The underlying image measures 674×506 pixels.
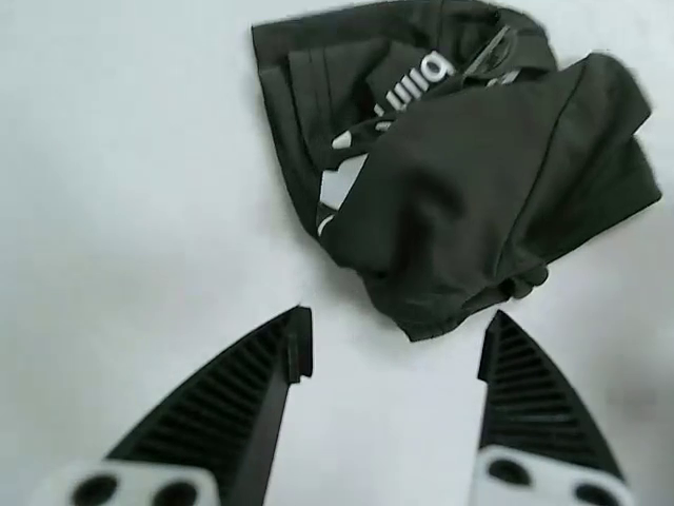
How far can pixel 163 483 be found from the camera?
0.072 metres

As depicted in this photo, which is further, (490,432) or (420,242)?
(420,242)

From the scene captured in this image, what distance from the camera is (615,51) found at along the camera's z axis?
0.811ft

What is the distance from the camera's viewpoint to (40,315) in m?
0.297

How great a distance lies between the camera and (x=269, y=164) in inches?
10.75

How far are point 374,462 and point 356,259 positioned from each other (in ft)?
0.413

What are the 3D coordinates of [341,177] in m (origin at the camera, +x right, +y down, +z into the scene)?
(0.003, -0.042, 0.264)

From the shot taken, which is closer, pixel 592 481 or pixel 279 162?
pixel 592 481

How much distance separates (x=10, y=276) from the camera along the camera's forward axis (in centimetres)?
29.8

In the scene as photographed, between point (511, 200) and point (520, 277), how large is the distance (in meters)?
0.046

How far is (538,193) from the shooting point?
246 mm

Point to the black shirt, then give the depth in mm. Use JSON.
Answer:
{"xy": [474, 179], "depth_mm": 229}

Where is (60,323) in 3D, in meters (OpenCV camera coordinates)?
(-0.171, 0.043, 0.296)

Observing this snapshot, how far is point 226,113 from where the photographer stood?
27.4 centimetres

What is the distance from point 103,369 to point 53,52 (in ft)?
0.640

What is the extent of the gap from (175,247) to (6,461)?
18.7 centimetres

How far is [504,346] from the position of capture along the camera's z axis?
0.111 meters
